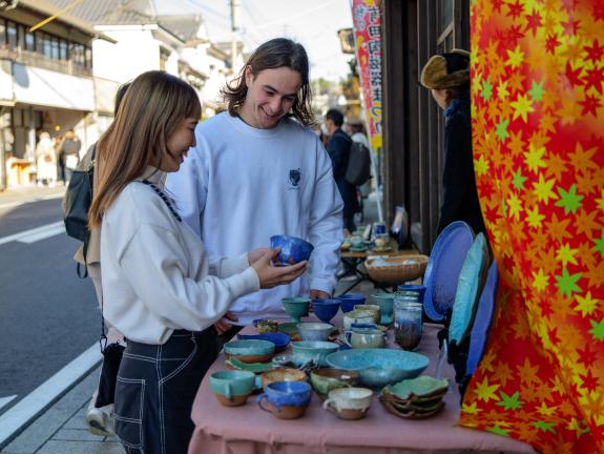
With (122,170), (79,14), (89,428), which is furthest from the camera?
(79,14)

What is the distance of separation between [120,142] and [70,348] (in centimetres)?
482

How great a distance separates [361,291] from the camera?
358 inches

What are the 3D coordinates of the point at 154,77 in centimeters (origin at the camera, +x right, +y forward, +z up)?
(-47, 236, 48)

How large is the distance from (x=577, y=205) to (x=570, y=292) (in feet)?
0.68

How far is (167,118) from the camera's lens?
2.34 metres

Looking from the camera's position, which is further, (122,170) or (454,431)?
(122,170)

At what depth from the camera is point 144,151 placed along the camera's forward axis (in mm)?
2321

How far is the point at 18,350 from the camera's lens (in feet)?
21.7

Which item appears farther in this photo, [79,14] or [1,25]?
[79,14]

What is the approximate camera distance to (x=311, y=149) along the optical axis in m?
3.41

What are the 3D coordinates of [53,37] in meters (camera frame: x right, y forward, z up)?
(-10.91, 32.42, 8.31)

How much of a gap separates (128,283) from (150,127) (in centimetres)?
49

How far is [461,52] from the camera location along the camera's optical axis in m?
3.87

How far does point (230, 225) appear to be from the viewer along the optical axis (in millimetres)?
3197

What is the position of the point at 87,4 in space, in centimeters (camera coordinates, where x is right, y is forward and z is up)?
(-1417, 4890, 1469)

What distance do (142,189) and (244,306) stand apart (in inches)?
43.2

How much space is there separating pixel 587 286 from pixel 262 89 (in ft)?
5.93

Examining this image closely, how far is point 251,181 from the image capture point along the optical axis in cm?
321

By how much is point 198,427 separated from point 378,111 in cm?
812

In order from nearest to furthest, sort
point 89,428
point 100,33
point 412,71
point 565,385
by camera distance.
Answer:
point 565,385, point 89,428, point 412,71, point 100,33

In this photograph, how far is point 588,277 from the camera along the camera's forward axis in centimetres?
172

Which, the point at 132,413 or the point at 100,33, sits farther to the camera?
the point at 100,33
